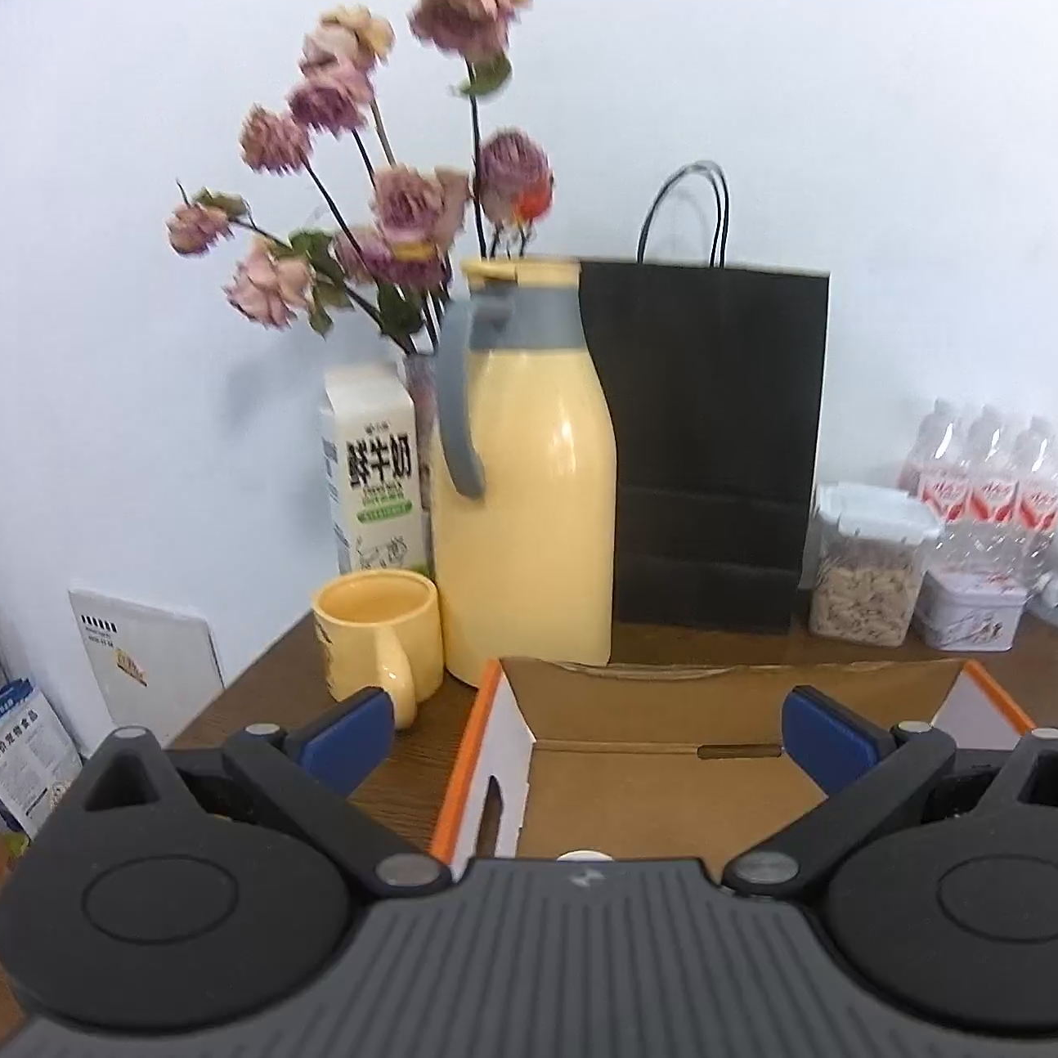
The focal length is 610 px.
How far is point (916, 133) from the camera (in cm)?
46.3
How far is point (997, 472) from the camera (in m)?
0.537
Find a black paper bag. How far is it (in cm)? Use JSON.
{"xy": [709, 362], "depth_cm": 49.0}
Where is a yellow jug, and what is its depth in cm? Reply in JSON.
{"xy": [522, 454], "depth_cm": 39.0}
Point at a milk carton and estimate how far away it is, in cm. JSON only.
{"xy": [369, 421], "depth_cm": 48.2}
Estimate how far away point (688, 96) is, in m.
0.493
